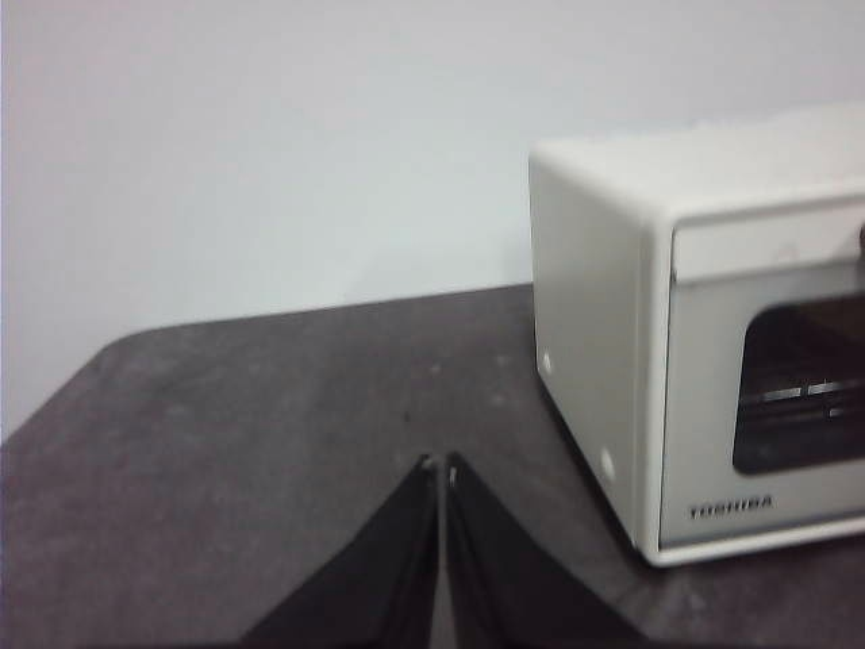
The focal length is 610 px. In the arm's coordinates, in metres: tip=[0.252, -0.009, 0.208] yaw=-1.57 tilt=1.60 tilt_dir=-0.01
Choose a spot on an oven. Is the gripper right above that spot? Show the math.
Oven: at (703, 338)
Spot straight below the gripper: below the picture
Offset right in the picture ≈ 0.104 m
Offset up in the picture ≈ 0.119 m
Picture right, in the arm's axes = (cos(yaw), sin(yaw)) = (cos(-1.57), sin(-1.57)) = (0.001, -1.000)
Picture up, in the arm's axes = (-sin(yaw), cos(yaw)) = (1.000, 0.001)
Move = offset right × picture right + offset up × picture up = 0.104 × (0.001, -1.000) + 0.119 × (1.000, 0.001) = (0.119, -0.104) m
New position = tip + move = (0.252, -0.009) + (0.119, -0.104) = (0.371, -0.113) m
Distance to move = √(0.119² + (-0.104)²) = 0.158 m
Lined up (within 0.02 m)? 0.158 ≥ 0.02, so no
